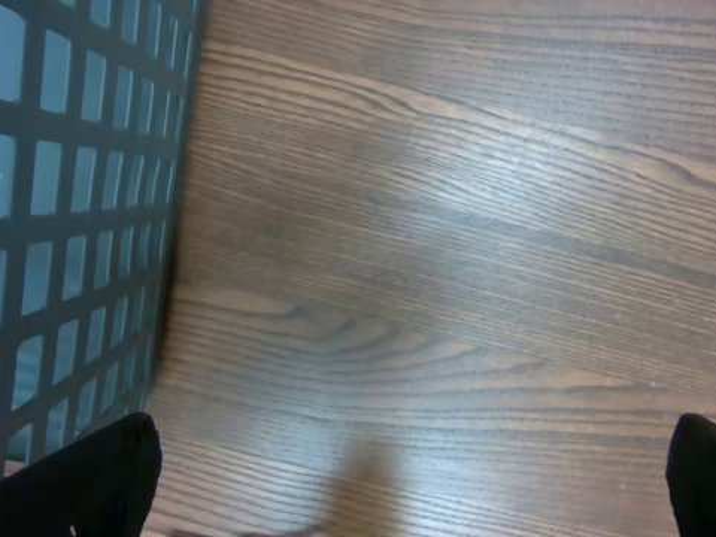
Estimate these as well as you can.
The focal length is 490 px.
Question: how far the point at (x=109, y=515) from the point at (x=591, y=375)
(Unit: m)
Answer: Just about 0.333 m.

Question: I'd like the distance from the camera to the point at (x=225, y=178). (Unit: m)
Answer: The depth is 0.344 m.

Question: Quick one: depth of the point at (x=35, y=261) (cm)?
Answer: The depth is 18.6 cm.

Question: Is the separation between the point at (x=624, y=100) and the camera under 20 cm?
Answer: Nope.

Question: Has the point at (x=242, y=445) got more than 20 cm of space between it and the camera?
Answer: Yep.

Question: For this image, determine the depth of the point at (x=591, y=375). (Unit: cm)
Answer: Maybe 34.0 cm.

